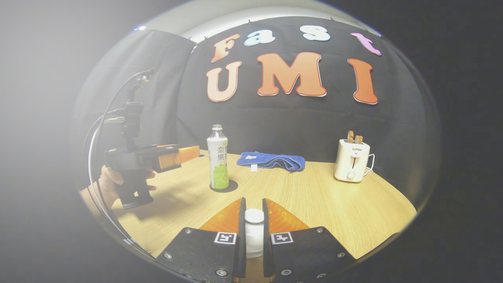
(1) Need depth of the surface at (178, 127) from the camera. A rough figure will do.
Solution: 95 centimetres
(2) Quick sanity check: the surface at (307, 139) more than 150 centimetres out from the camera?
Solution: No
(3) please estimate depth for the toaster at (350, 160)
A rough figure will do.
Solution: 35 centimetres
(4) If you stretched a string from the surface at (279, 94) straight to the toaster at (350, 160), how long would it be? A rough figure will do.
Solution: 50 centimetres
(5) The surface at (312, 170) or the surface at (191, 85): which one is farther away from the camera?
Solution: The surface at (191, 85)
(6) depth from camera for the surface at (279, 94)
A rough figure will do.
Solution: 61 centimetres
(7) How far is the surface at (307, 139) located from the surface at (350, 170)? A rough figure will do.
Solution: 31 centimetres
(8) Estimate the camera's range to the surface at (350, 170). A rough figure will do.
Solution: 34 centimetres
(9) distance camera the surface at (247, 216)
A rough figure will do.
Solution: 11 centimetres
